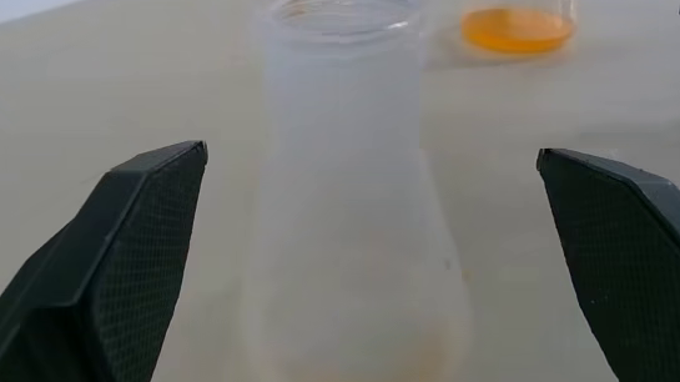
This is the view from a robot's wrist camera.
the orange liquid seen at <502, 29> width, estimated (cm)	3.5
lens-to-orange liquid seen at <502, 29> distance (cm)	40.4
longest side of the orange liquid seen at <502, 29> (cm)	8.9
d(the orange liquid seen at <502, 29>, the bottle seen at <520, 6>) (cm)	2.2
